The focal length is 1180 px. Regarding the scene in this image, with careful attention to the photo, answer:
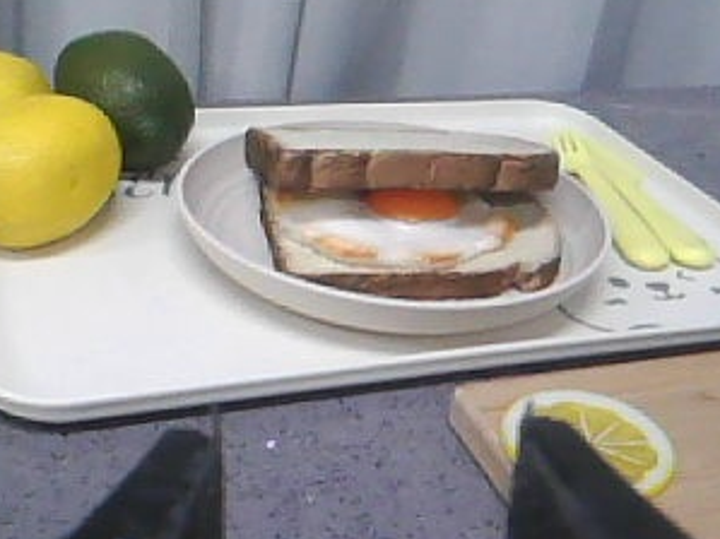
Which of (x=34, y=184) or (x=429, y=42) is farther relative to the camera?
(x=429, y=42)

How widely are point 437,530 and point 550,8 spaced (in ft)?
1.68

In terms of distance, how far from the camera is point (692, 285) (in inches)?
22.01

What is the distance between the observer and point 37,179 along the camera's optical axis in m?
0.49

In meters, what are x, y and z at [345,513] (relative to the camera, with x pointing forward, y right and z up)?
(0.388, -0.005, -0.079)

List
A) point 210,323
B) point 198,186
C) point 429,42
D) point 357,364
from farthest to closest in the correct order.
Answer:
point 429,42 → point 198,186 → point 210,323 → point 357,364

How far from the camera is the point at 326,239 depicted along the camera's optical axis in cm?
50.4

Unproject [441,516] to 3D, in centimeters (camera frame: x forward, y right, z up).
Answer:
(39.2, 2.7, -8.1)

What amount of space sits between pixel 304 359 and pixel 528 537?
35.8cm

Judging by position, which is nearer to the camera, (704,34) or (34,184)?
(34,184)

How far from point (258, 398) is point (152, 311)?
0.234ft

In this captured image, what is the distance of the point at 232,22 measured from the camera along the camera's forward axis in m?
0.71

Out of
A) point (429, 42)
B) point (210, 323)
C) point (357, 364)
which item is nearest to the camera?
point (357, 364)

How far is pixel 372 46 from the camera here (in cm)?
78.6

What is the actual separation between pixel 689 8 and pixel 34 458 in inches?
24.15

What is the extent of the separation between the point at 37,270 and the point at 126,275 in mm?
37

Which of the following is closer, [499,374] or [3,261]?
[499,374]

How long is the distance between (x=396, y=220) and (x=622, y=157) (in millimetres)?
212

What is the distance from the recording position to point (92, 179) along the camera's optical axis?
515 mm

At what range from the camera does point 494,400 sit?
0.43 m

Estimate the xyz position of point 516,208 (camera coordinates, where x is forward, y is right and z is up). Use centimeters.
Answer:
(55.3, 7.4, 2.9)

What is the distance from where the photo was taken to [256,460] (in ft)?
1.34

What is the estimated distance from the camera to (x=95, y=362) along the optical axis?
1.469ft
